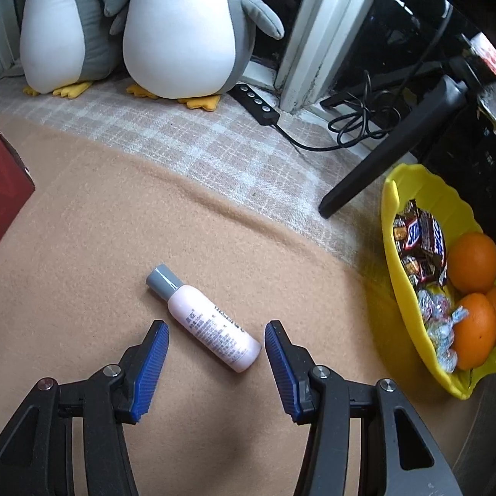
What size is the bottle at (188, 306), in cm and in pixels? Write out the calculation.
True size ≈ 7.4 cm
Edges: (150, 273), (252, 362)
Apparent size = √((252 - 150)² + (362 - 273)²) = 135 px
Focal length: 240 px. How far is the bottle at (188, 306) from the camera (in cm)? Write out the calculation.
Depth = focal length · true size / apparent size = 240 · 7.4 / 135 = 13.2 cm
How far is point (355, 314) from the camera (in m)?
0.15
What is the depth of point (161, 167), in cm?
16.3
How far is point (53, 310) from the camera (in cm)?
12.4
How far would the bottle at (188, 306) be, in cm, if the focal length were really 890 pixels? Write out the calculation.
Depth = focal length · true size / apparent size = 890 · 7.4 / 135 = 48.8 cm
